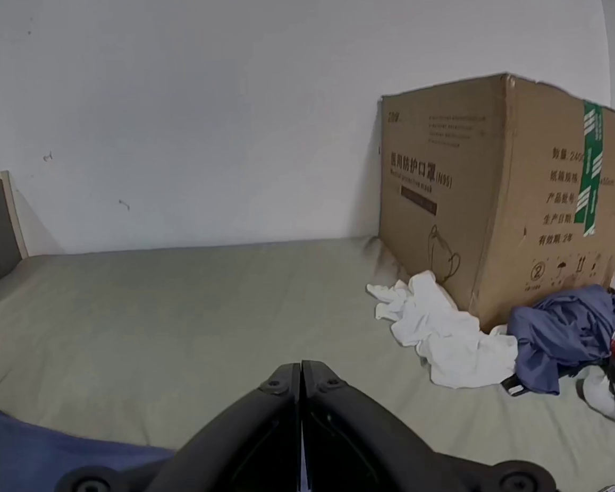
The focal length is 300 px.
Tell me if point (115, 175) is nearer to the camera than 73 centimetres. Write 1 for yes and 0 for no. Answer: 0
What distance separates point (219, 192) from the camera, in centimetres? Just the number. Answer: 105.3
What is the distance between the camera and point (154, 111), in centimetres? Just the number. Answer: 91.2
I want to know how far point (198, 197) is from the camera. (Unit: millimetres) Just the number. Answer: 1051
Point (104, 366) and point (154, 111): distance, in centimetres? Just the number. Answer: 84.8
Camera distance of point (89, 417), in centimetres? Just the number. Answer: 35.8
